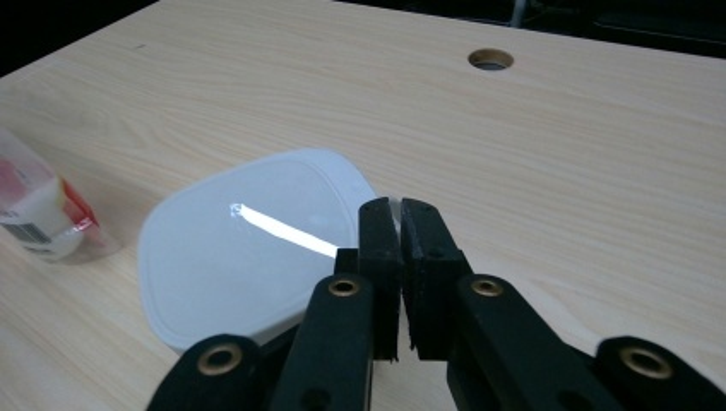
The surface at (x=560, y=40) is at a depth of 43 cm.
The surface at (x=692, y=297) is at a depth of 22 cm.
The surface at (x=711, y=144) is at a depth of 30 cm.
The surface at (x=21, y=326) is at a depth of 24 cm.
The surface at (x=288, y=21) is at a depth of 52 cm.
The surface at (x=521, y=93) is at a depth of 37 cm.
